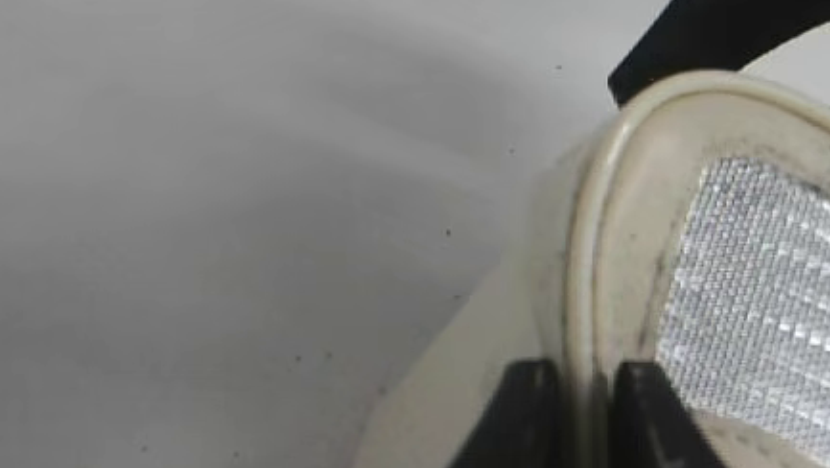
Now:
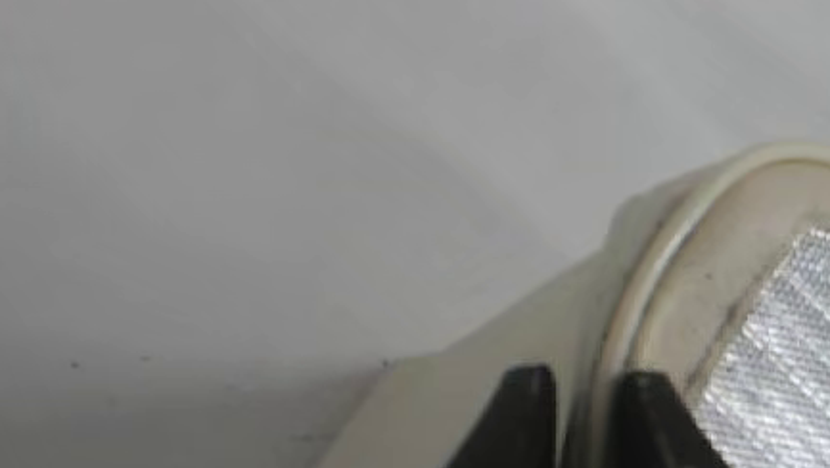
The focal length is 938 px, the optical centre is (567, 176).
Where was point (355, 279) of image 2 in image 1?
[323, 327]
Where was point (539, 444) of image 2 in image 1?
on the gripper
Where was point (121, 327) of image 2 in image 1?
[105, 436]
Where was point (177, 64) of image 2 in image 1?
[92, 172]
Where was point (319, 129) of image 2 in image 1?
[249, 195]
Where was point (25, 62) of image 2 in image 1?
out of view
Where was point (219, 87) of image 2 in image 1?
[140, 182]
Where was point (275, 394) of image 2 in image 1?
[273, 458]
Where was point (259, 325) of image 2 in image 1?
[240, 397]
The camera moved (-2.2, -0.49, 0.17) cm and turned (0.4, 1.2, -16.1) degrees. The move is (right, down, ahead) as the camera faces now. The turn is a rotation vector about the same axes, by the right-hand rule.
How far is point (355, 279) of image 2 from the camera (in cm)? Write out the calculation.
In image 1: (323, 327)
Lens distortion: small
Without the rotation = (323, 327) rotated by (-0.4, -1.2, 16.1) degrees = (268, 258)
Parallax in x = 268 - 355 = -87 px
Pixels from centre = 268 - 567 = -299 px
Depth = (focal length * move right - pixels from centre * move ahead) / parallax = (938 * (-2.2) - (-299) * 0.17) / (-87) = (-2063.6 - (-50.83)) / (-87) = -2012.77 / (-87) = 23.1 cm
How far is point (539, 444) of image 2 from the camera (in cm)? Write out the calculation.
In image 1: it moves with the camera, so can't triangulate
Estimated depth ≈ 9.6 cm
